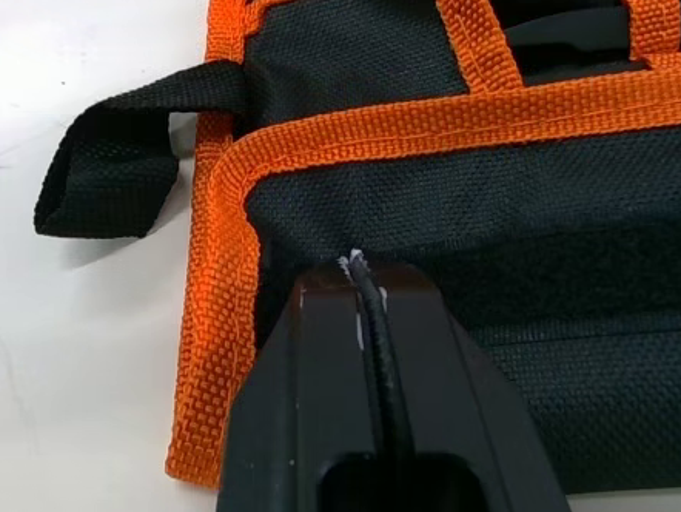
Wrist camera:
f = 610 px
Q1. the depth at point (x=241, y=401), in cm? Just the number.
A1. 6.6

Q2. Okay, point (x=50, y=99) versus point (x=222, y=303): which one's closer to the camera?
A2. point (x=222, y=303)

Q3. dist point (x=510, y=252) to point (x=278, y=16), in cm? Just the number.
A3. 7.4

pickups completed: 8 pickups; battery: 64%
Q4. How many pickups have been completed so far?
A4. 8 pickups have been completed so far.

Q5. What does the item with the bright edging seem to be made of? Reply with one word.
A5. Fabric

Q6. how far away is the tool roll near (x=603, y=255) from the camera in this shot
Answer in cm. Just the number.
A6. 9.7

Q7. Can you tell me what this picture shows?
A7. A dark gripper is over a black fabric item with orange trim, which lies on a white surface.

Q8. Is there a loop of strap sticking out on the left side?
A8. Yes, a strap loop sticks out on the left.

